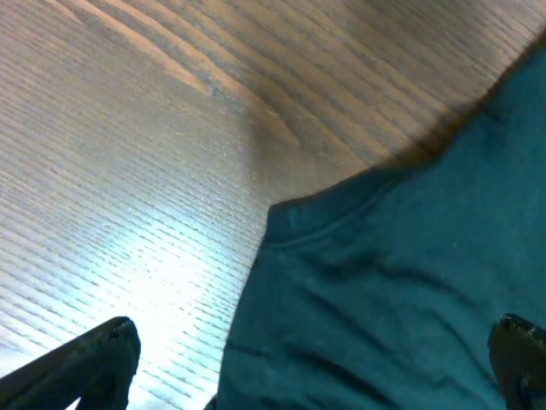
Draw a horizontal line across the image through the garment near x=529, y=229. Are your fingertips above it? no
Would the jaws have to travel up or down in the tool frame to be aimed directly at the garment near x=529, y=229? down
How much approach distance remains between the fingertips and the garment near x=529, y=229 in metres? 0.151 meters
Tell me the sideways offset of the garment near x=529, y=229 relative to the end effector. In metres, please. 0.147 meters to the right
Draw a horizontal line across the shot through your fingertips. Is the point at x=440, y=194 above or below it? above
